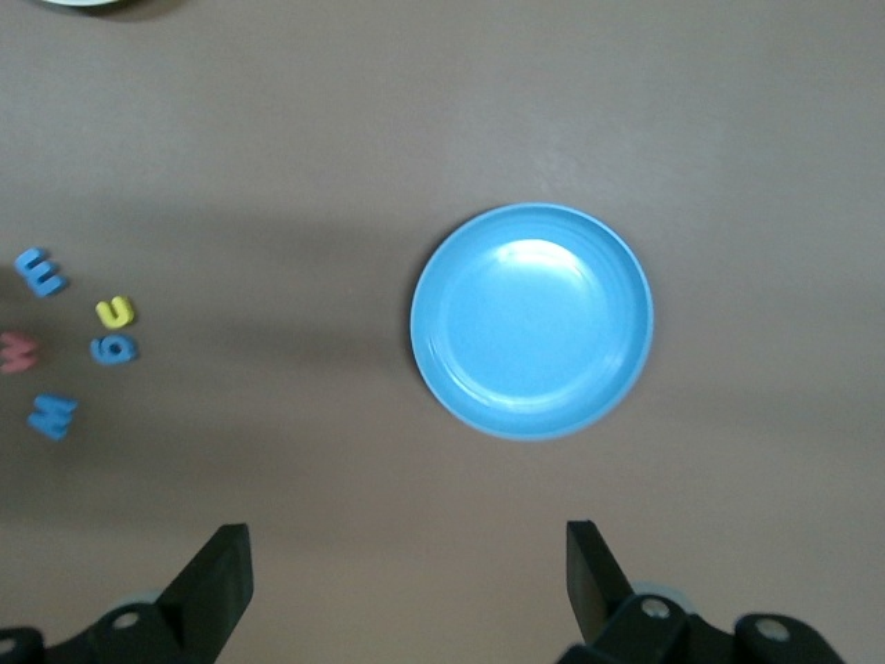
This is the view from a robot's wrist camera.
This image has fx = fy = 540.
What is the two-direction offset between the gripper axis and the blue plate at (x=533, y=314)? It's 0.088 meters right and 0.042 meters up in the gripper's frame.
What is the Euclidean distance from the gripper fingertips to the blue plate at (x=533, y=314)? 0.314 meters in a straight line.
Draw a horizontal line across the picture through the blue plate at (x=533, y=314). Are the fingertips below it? Yes.
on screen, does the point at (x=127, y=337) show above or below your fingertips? In the shot, the point at (x=127, y=337) is above the fingertips.
